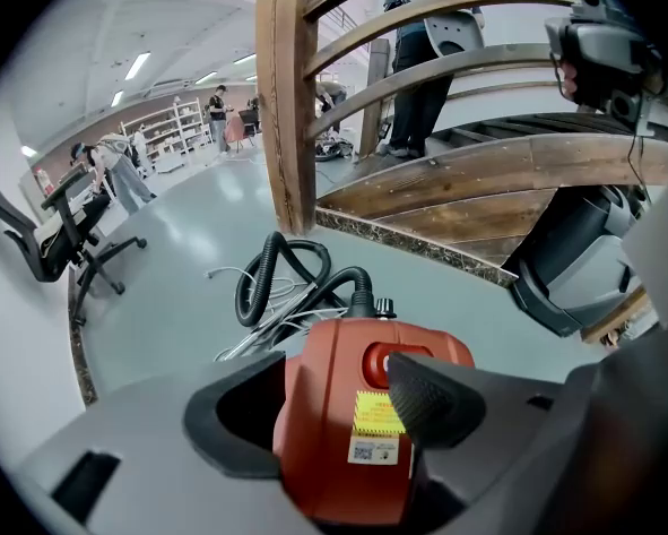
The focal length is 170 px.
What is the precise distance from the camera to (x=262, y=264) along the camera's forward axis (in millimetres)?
382

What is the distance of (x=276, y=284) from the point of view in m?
0.680

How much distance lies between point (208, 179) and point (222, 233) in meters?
1.345

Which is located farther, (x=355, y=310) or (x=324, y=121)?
(x=324, y=121)

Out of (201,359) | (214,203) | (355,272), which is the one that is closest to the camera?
(355,272)

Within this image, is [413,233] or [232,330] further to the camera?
[413,233]

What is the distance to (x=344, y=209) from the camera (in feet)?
2.719

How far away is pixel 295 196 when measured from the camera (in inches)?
27.57

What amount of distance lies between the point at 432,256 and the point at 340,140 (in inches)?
80.44

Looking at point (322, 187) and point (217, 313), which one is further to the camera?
point (322, 187)

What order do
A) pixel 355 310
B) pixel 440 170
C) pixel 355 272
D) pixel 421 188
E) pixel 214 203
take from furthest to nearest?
pixel 214 203
pixel 421 188
pixel 440 170
pixel 355 272
pixel 355 310

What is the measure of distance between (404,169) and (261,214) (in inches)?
33.61

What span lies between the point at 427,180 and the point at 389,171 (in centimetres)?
15.5

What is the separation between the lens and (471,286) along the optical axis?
68.3 centimetres

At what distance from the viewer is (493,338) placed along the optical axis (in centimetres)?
50.3

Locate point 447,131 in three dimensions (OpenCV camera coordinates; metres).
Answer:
(1.023, -1.263, 1.147)

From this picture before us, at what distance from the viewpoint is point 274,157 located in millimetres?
593

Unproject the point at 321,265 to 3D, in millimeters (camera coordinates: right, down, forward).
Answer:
(-55, -10, 744)

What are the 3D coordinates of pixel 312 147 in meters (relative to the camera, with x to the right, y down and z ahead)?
(-0.091, -0.495, 0.622)

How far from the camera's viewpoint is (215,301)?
1.965 ft

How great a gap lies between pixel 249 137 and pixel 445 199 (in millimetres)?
4792

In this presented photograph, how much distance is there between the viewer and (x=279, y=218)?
32.51 inches

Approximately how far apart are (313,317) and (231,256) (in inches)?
20.88
